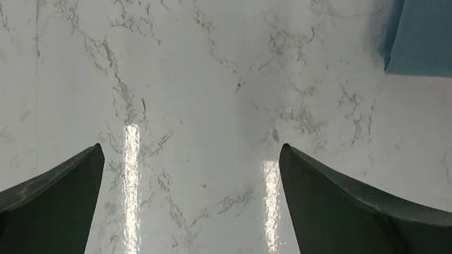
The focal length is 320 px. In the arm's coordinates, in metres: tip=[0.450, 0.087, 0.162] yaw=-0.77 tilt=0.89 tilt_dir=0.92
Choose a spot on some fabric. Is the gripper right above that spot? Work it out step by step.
Fabric: at (416, 47)
Going straight down, the gripper lands at: (216, 135)
Gap right in the picture: about 0.150 m
Gap up in the picture: about 0.066 m
Picture right, in the arm's axes = (cos(yaw), sin(yaw)) = (cos(-0.77), sin(-0.77)) = (0.718, -0.696)
Picture up, in the arm's axes = (-sin(yaw), cos(yaw)) = (0.696, 0.718)
Move = gap right * picture right + gap up * picture up = 0.150 * (0.718, -0.696) + 0.066 * (0.696, 0.718) = (0.154, -0.057) m
Goal = tip + move = (0.450, 0.087) + (0.154, -0.057) = (0.604, 0.030) m
Distance to move = sqrt(0.154^2 + (-0.057)^2) = 0.164 m
Lined up (within 0.02 m)? 0.164 >= 0.02, so no
